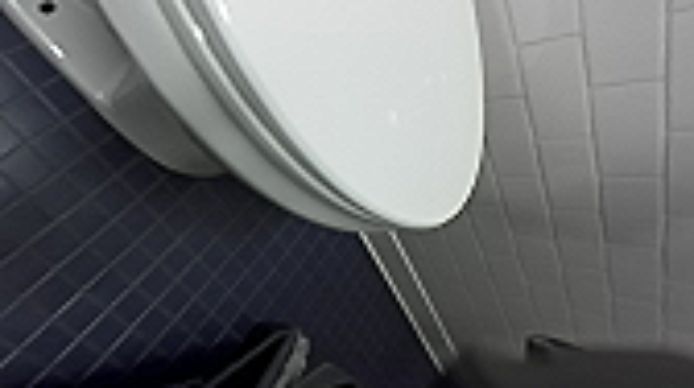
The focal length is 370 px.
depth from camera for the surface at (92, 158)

About 56.7 cm.

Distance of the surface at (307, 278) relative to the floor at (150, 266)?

About 36.3 cm.

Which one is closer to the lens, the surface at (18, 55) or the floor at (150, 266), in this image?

The surface at (18, 55).

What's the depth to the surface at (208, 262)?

About 70.4 cm.

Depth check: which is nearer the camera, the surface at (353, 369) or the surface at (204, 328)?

The surface at (204, 328).

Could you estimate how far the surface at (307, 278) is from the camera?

About 88.8 cm.

